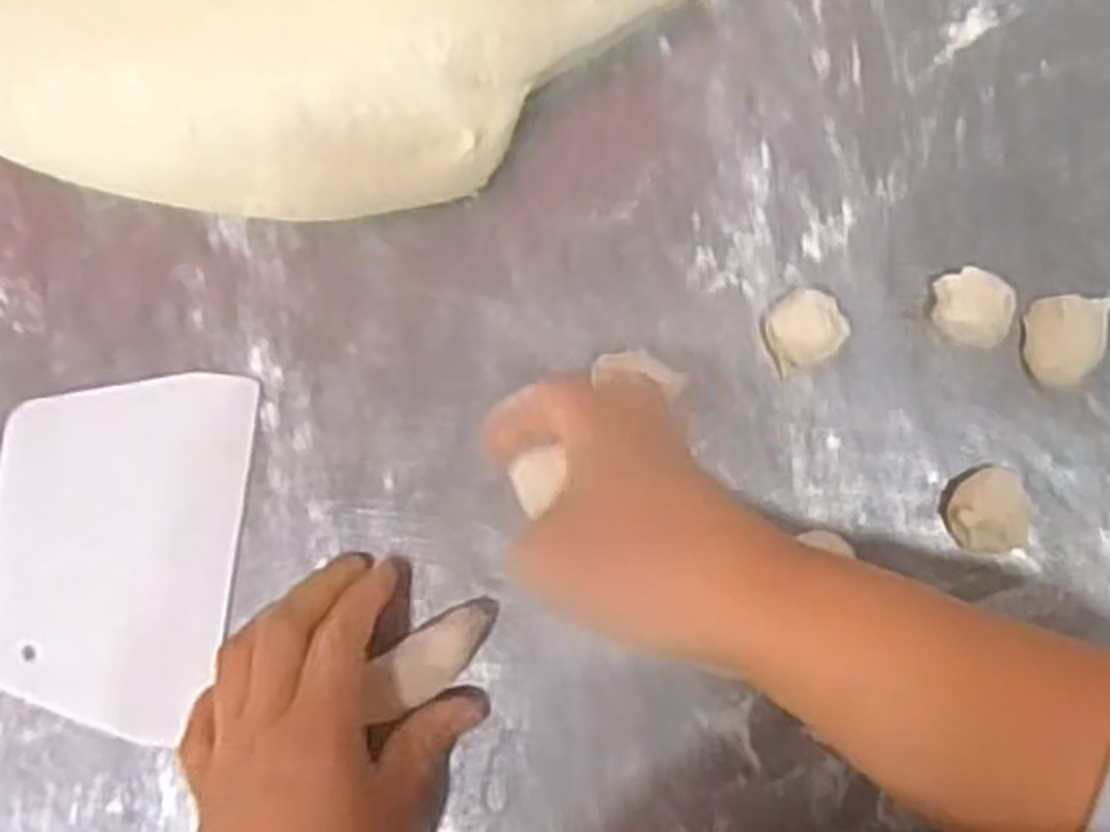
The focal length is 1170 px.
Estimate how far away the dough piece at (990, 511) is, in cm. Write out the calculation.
Endpoints: (985, 464), (984, 557)
True size ~ 3.9 cm
Apparent size = sqrt((985 - 984)**2 + (557 - 464)**2) = 93 px
Distance from the camera = focal length * true size / apparent size = 1170 * 3.9 / 93 = 49.1 cm
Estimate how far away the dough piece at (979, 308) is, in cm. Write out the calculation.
Endpoints: (927, 308), (1019, 308)
True size ~ 3.9 cm
Apparent size = 1019 - 927 = 92 px
Distance from the camera = focal length * true size / apparent size = 1170 * 3.9 / 92 = 49.6 cm
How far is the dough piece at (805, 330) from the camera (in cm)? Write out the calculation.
Endpoints: (767, 353), (840, 306)
True size ~ 3.7 cm
Apparent size = sqrt((840 - 767)**2 + (353 - 306)**2) = 87 px
Distance from the camera = focal length * true size / apparent size = 1170 * 3.7 / 87 = 49.8 cm
